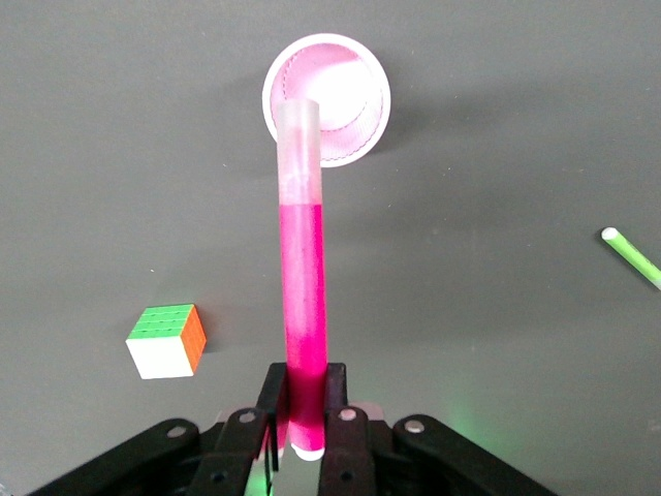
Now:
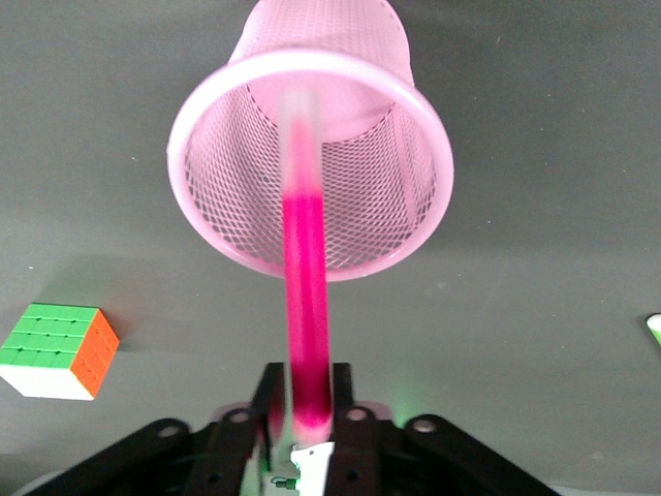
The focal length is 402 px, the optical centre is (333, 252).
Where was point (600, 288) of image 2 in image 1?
[551, 211]
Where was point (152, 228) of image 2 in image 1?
[234, 218]
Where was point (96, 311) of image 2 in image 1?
[192, 306]
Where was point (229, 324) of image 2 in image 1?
hidden
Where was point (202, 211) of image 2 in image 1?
[277, 131]
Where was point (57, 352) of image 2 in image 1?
[169, 329]
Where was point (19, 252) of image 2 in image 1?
[146, 257]
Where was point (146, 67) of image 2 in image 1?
[233, 105]
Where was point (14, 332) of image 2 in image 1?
[139, 323]
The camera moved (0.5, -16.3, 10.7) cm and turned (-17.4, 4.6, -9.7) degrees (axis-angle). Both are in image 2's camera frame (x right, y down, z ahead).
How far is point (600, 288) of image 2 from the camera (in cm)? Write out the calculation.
Match in image 1: (551, 211)
Lens distortion: small
Without the rotation = (551, 211) rotated by (17.4, -4.6, 9.7) degrees = (538, 122)
Disparity in y = 122 - 288 = -166 px
Pixels from centre = 122 - 252 = -130 px
Depth = (focal length × move down - pixels from centre × move ahead) / disparity = (402 × (-16.3) - (-130) × 10.7) / (-166) = (-6552.6 - (-1391)) / (-166) = -5161.6 / (-166) = 31.1 cm
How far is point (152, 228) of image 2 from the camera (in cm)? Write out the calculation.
Match in image 1: (234, 218)
Lens distortion: small
Without the rotation = (234, 218) rotated by (17.4, -4.6, 9.7) degrees = (208, 64)
Disparity in y = 64 - 228 = -164 px
Pixels from centre = 64 - 252 = -188 px
Depth = (focal length × move down - pixels from centre × move ahead) / disparity = (402 × (-16.3) - (-188) × 10.7) / (-164) = (-6552.6 - (-2011.6)) / (-164) = -4541 / (-164) = 27.7 cm
